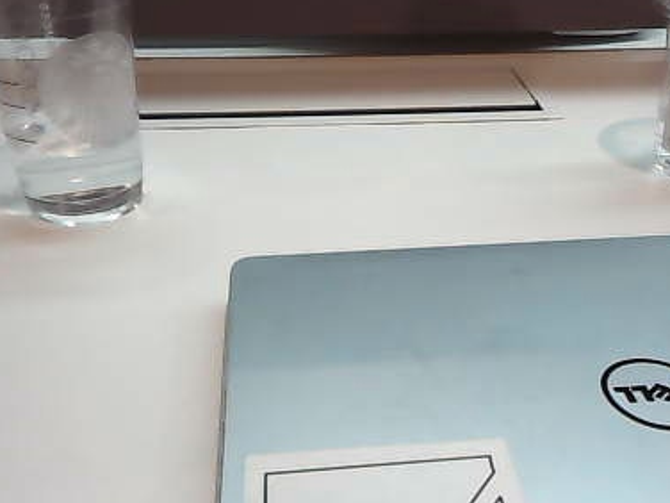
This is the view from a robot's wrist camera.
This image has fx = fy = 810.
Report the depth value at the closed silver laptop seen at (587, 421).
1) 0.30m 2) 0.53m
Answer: 1)
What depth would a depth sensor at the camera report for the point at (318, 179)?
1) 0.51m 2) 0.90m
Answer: 1)
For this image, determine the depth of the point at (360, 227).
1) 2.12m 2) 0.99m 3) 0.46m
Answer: 3)
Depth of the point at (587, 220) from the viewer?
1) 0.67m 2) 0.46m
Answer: 2)
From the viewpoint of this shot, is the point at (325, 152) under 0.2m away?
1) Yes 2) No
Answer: 2)
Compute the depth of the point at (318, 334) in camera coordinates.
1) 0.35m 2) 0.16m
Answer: 1)
